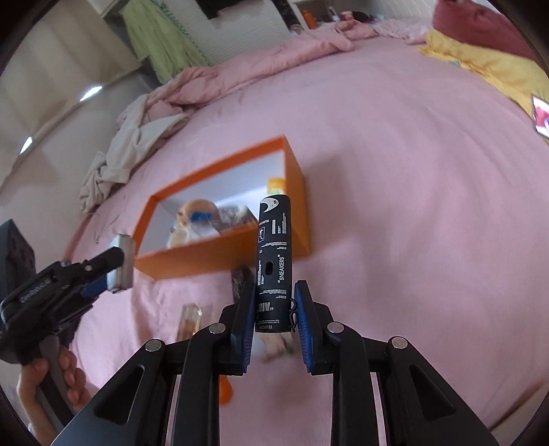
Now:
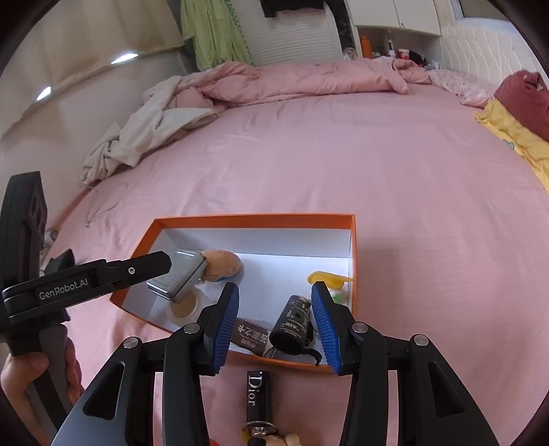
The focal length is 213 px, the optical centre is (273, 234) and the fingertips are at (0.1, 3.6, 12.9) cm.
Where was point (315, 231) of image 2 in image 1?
[259, 159]
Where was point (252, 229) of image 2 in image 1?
[218, 175]
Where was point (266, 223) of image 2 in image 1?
[226, 165]
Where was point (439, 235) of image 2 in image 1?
[377, 139]
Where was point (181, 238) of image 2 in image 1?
[172, 206]
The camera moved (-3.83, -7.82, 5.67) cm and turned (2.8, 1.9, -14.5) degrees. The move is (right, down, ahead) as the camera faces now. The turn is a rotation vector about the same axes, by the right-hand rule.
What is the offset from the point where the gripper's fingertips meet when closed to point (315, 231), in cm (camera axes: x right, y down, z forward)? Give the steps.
In image 1: (259, 159)
Lens distortion: small
Corrected for the turn = (259, 159) rotated by (-2.8, -1.9, 14.5) degrees = (270, 168)
Parallax in y = 168 - 231 = -63 px
Pixels from centre = 168 - 234 = -66 px
Depth = (focal length · move down - pixels from centre · move ahead) / parallax = (213 · (-7.82) - (-66) · 5.67) / (-63) = (-1665.66 - (-374.22)) / (-63) = -1291.44 / (-63) = 20.5 cm
Right of the camera = (x - centre x) · depth / focal length = (315 - 273) · 20.5 / 213 = 4.0 cm
Down from the camera = (y - centre y) · depth / focal length = (231 - 234) · 20.5 / 213 = -0.3 cm
From the fingertips = (right, down, depth) - fingertips = (4.0, -0.3, 20.5) - (0.1, 3.6, 12.9) = (3.9, -3.9, 7.6) cm
Between the fingers? no
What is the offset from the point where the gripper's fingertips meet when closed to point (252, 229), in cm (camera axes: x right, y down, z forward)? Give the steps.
In image 1: (218, 175)
Lens distortion: too large to triangulate
Depth by eye ≈ 21.8 cm
Right of the camera = (x - centre x) · depth / focal length = (252 - 273) · 21.8 / 213 = -2.1 cm
Down from the camera = (y - centre y) · depth / focal length = (229 - 234) · 21.8 / 213 = -0.5 cm
From the fingertips = (right, down, depth) - fingertips = (-2.1, -0.5, 21.8) - (0.1, 3.6, 12.9) = (-2.2, -4.1, 8.9) cm
Between the fingers? no
